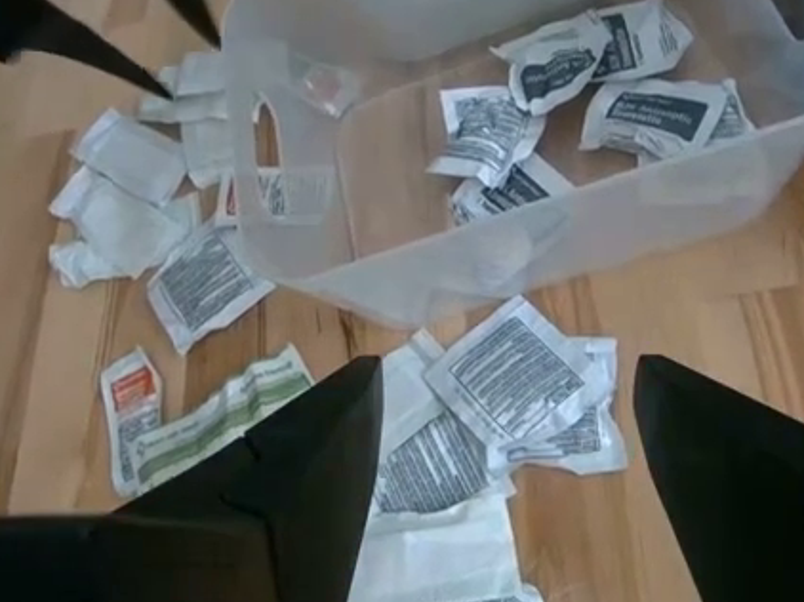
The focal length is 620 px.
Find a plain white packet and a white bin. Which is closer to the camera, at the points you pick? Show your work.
Plain white packet: pixel (124, 149), depth ≈ 33.0 cm
White bin: pixel (711, 187), depth ≈ 19.2 cm
Depths: 19.2 < 33.0
Answer: white bin
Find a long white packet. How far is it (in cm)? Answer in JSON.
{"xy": [204, 288], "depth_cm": 28.7}
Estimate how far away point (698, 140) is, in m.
0.241
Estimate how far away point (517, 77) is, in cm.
27.3
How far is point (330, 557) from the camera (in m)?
0.076
